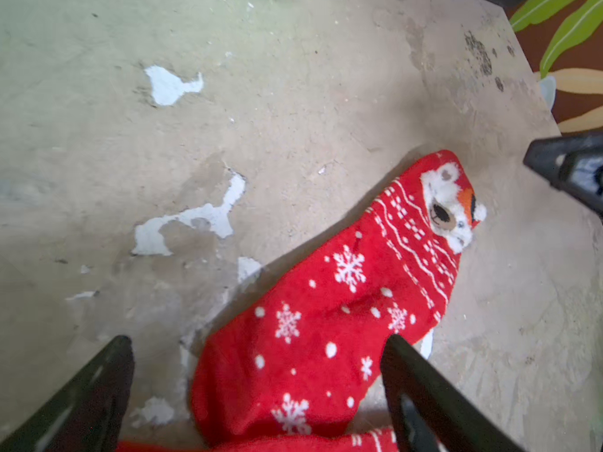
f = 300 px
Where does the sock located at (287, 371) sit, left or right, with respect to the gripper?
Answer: Right
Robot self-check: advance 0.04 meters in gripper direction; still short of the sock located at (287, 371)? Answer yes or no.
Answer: No
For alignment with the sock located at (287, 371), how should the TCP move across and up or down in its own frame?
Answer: 0.011 meters to the right, 0.046 meters down
